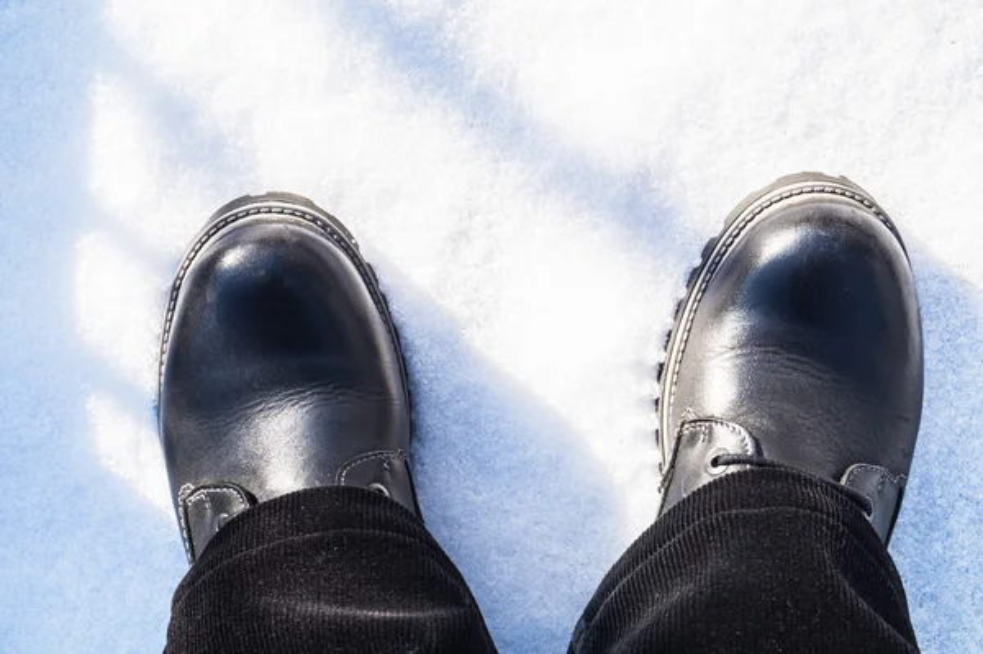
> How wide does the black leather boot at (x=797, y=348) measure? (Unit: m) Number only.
0.11
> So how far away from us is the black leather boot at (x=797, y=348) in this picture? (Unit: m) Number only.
0.63
